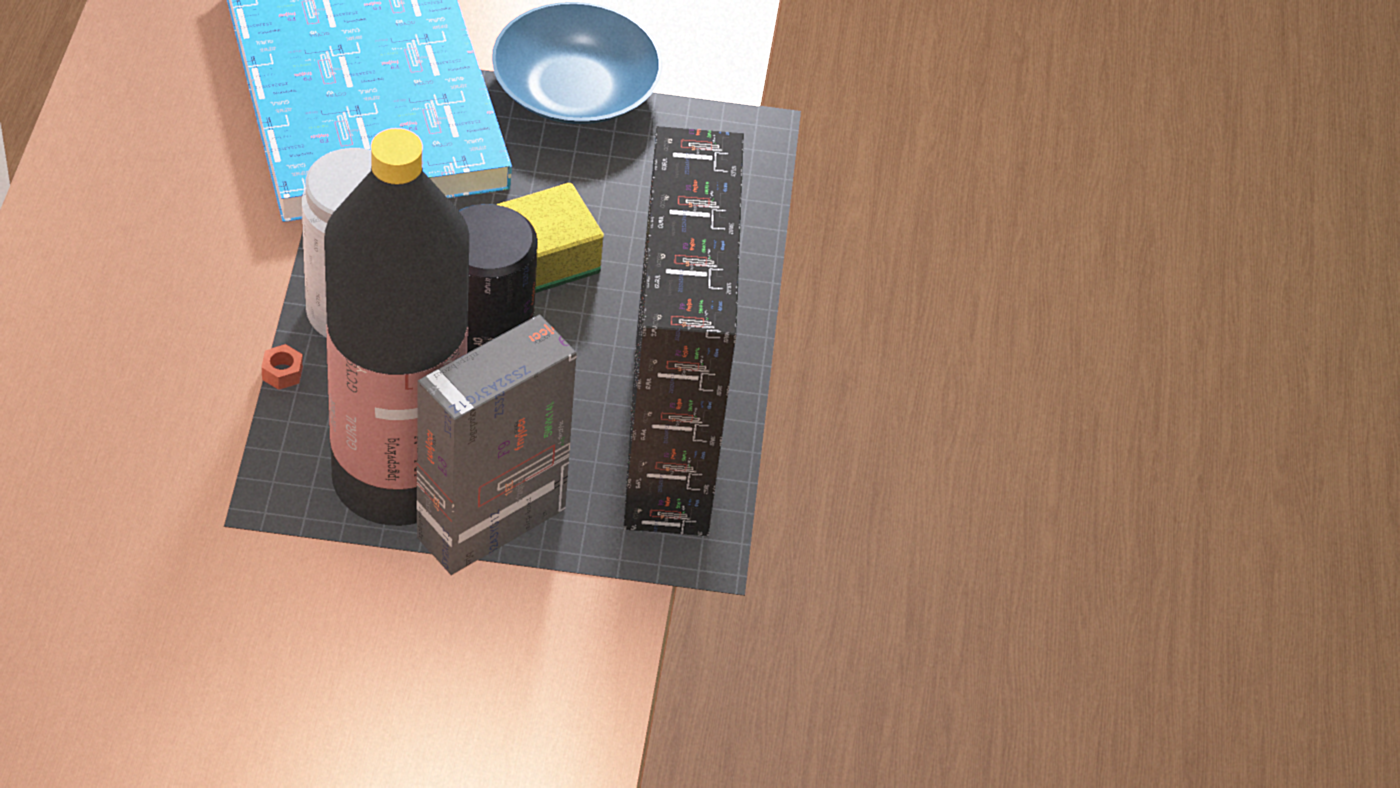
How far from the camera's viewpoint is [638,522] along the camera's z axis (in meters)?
1.872

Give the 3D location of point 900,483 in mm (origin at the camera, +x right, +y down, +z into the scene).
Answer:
(200, 89, 2818)

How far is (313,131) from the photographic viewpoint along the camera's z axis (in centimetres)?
205.7

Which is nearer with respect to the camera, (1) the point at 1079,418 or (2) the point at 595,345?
(2) the point at 595,345

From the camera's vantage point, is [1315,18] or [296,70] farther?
[1315,18]

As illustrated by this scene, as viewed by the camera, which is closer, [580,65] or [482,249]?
[482,249]

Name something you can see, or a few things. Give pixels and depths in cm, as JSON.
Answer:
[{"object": "box", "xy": [684, 330], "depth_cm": 172.3}, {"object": "bottle", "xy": [389, 322], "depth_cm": 171.0}]

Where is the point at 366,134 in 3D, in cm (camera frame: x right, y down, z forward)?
(-24.3, -18.9, 205.9)

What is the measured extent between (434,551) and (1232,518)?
3.949 ft

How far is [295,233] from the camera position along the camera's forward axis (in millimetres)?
2027

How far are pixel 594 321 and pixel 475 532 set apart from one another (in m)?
0.230

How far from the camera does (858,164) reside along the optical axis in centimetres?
309.7

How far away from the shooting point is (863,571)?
9.006 ft

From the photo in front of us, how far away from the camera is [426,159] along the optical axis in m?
2.048

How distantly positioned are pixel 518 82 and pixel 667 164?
0.350 m

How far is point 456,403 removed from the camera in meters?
1.728

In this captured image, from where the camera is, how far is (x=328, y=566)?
184.3cm

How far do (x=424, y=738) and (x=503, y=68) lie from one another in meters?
0.583
